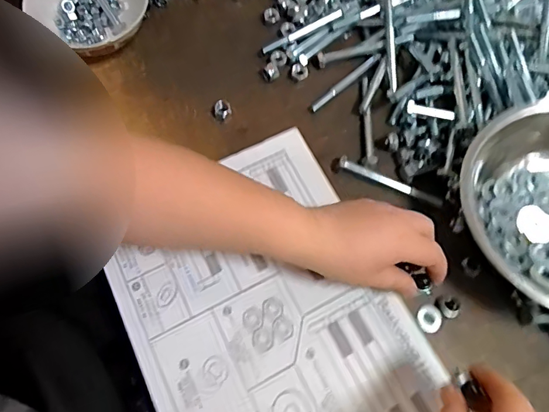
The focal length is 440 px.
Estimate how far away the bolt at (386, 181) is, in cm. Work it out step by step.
Opposite edges: (333, 161), (442, 201)
Physical size ~ 11.5 cm
Size in the image = sqrt((442 - 333)**2 + (201 - 161)**2) = 116 px
Depth = focal length * physical size / size in the image = 440 * 11.5 / 116 = 43.6 cm
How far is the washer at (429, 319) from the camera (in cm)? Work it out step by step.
Opposite edges: (429, 304), (429, 334)
Physical size ~ 2.6 cm
Size in the image = 334 - 304 = 30 px
Depth = focal length * physical size / size in the image = 440 * 2.6 / 30 = 38.1 cm
